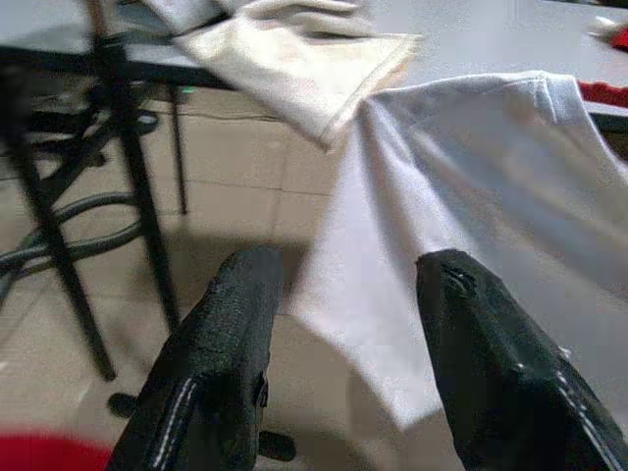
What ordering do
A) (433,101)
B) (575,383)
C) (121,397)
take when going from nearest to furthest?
(575,383) < (433,101) < (121,397)

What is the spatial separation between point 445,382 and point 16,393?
1.009m

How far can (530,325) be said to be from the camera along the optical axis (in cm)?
6.7

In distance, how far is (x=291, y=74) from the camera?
0.348 m

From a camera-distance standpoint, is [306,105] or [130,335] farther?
[130,335]

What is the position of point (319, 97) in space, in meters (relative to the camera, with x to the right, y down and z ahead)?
(0.003, -0.125, 0.341)

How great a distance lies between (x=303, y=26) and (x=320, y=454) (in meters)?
0.758

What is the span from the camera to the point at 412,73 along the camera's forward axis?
0.397 metres

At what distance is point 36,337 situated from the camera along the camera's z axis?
88.9 centimetres

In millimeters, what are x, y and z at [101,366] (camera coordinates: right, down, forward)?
(-430, 247, 803)

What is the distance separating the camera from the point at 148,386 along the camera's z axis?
61 millimetres

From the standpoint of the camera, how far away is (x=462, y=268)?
0.080m

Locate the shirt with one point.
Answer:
(470, 215)

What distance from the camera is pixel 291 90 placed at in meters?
0.345

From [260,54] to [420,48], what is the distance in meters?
0.218

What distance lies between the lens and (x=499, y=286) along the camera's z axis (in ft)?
0.249

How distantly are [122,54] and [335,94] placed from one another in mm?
184
